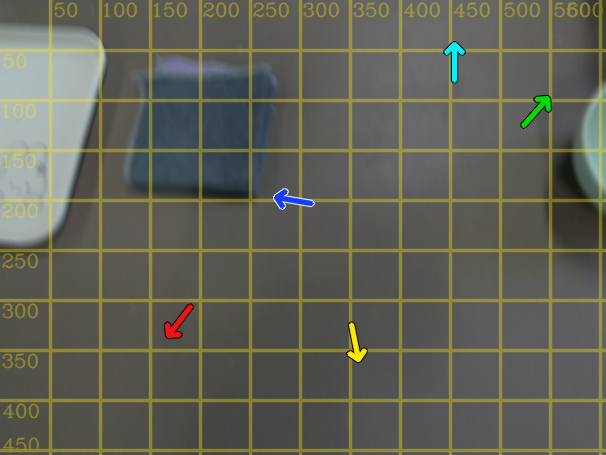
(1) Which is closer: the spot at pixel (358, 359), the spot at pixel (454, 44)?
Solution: the spot at pixel (358, 359)
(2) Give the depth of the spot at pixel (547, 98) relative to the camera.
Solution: 0.390 meters
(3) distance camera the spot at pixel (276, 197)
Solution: 0.388 meters
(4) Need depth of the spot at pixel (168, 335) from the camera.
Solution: 0.365 meters
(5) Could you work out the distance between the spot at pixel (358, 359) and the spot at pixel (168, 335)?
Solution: 0.158 meters
